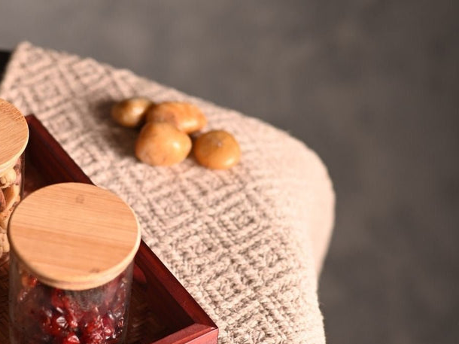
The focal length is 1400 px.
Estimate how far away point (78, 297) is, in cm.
84.8
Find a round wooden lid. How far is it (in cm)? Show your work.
Location: (74, 235)
Endpoints: (7, 229), (140, 240)
Size in the image = sqrt((140 - 7)^2 + (240 - 229)^2) = 133 px
Physical size ≈ 8.1 cm
Depth = focal length * physical size / size in the image = 1400 * 8.1 / 133 = 85.3 cm
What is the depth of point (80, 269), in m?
0.83
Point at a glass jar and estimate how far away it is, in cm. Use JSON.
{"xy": [70, 278], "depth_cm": 82.5}
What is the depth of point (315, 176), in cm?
117.9
